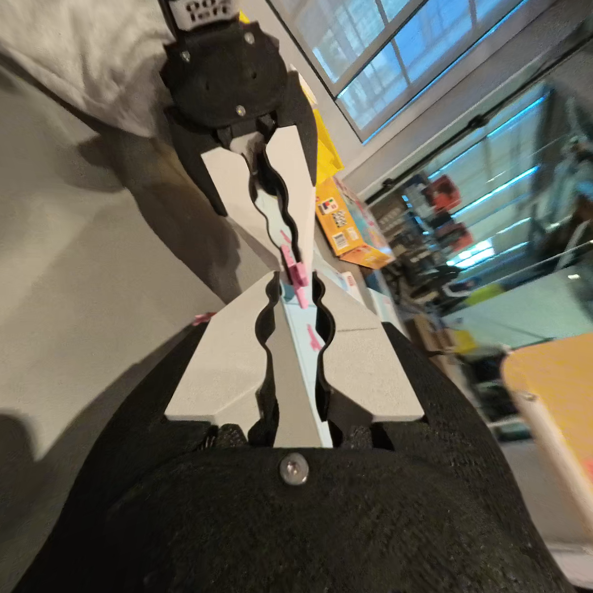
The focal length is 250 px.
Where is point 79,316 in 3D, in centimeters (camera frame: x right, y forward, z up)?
(-12.3, 14.1, -1.1)

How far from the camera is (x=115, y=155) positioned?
211 millimetres

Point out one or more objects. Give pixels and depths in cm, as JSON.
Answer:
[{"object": "pink lego assembly", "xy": [296, 274], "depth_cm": 17.1}, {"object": "orange lego box", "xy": [346, 224], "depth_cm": 49.2}]

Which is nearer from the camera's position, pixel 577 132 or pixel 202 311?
pixel 202 311

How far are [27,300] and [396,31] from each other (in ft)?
11.649

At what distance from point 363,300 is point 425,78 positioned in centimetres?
362.4

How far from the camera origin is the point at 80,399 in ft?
0.409

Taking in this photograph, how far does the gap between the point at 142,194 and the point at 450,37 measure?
3831 millimetres

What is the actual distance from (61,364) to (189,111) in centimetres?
15.9

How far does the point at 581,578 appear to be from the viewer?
2.417 metres

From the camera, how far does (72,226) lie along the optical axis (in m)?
0.160

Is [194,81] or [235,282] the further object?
[235,282]

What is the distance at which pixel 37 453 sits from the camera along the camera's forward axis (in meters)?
0.107

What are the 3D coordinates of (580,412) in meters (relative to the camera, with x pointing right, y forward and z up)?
(0.393, 0.344, -0.160)

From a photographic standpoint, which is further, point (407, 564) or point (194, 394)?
point (194, 394)

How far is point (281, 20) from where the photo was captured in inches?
84.05

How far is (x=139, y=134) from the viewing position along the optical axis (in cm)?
23.5

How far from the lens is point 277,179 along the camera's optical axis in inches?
6.70
